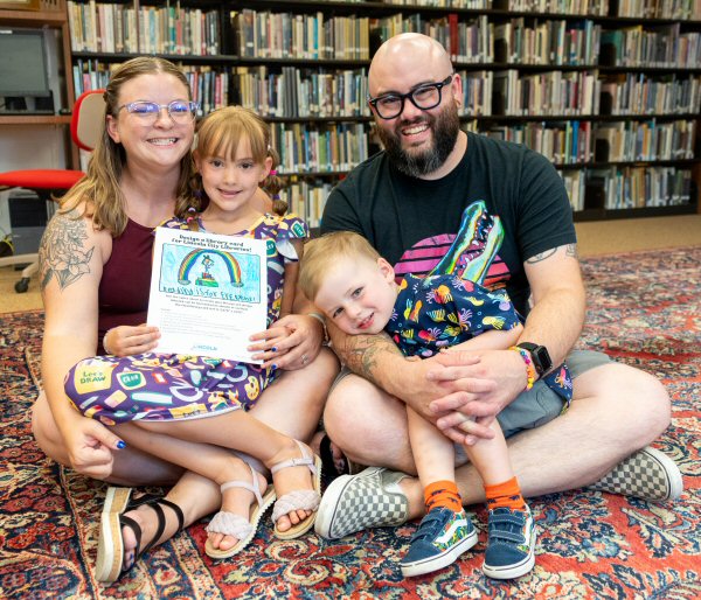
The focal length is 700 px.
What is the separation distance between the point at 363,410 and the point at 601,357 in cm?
60

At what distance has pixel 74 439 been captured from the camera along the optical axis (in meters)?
1.33

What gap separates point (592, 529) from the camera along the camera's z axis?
1.38 m

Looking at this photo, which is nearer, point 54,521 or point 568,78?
point 54,521

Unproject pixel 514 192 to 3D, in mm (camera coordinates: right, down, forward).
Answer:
(393, -259, 1663)

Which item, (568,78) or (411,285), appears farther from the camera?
(568,78)

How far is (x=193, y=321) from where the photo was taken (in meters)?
1.51

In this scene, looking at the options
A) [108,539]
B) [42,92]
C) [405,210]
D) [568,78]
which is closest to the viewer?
[108,539]

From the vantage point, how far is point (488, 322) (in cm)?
146

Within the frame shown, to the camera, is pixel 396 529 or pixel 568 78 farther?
pixel 568 78

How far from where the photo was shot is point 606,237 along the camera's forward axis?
17.5ft

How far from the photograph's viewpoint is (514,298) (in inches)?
68.5

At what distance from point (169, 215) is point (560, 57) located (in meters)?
5.09

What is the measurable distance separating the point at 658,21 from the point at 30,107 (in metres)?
5.30

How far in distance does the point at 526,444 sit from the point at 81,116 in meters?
2.97

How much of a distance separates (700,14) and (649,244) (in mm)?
2791

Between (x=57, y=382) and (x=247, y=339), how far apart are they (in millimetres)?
396

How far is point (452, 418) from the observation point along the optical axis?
130 centimetres

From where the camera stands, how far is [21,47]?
4145mm

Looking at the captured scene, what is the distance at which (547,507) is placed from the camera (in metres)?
1.47

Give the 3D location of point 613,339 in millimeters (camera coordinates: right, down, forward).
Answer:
(1054, 157, 2781)

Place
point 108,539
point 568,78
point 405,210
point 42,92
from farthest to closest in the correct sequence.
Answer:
point 568,78
point 42,92
point 405,210
point 108,539

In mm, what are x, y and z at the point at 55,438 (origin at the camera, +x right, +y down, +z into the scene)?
(-637, 299, 1501)
